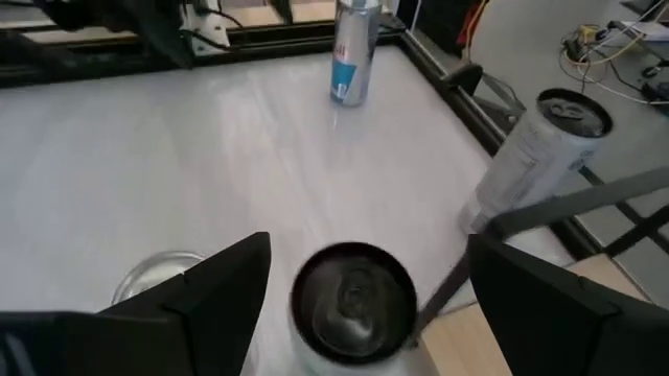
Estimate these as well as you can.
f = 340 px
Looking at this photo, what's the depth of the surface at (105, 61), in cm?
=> 44.9
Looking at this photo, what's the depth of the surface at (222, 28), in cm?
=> 52.3
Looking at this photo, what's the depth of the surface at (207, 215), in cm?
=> 34.4
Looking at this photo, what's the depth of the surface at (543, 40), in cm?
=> 254.7
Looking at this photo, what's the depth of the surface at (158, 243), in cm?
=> 32.0
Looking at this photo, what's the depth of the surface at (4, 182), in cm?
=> 34.2
